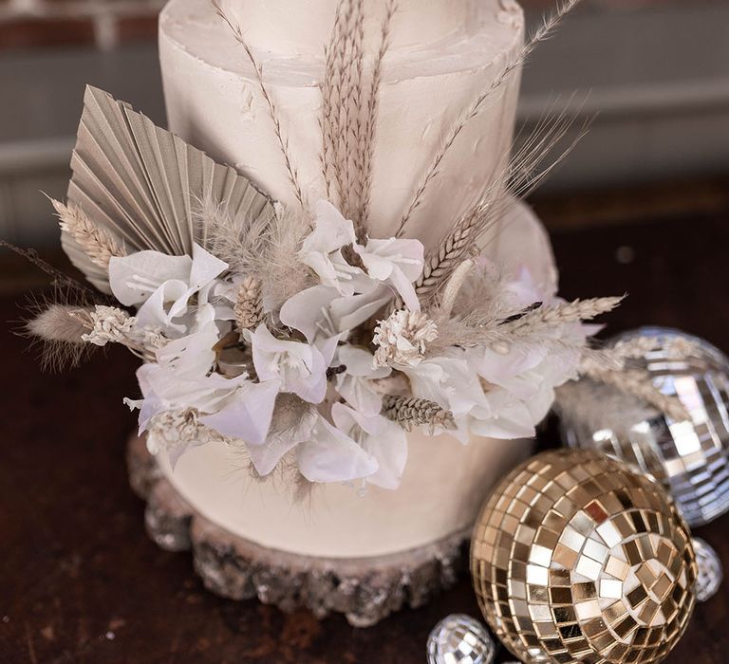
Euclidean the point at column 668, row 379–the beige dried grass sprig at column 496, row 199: 7.7 inches.
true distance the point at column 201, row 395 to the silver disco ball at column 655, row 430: 11.6 inches.
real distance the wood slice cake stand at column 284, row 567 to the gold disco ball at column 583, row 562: 7.3 inches.
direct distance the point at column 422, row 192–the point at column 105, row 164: 6.8 inches.
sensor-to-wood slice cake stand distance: 30.2 inches.
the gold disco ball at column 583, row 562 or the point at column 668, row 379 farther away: The point at column 668, row 379.
